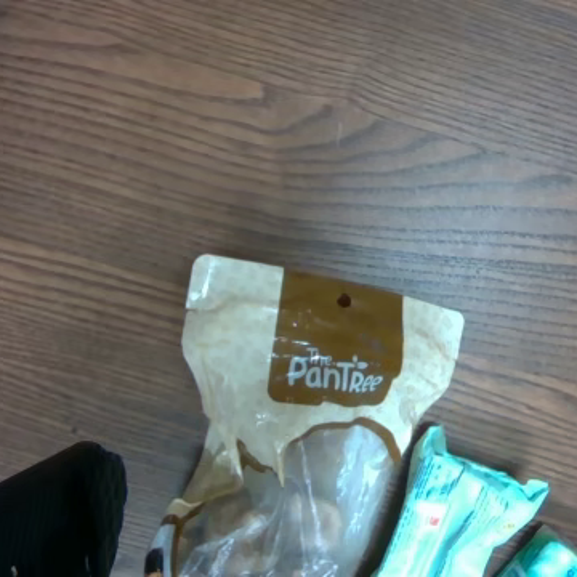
Determine the lateral and vertical displacement of the end effector required to align it with the teal wrapper located at [470, 505] in the gripper frame. Report lengths in meters.
0.058 m to the right, then 0.153 m down
How far are the gripper fingertips from the snack bag located at [321, 355] in meters?
0.159 m
What is the depth gap between the gripper fingertips and the teal wrapper located at [470, 505], along the approach direction only in meters?
0.128 m
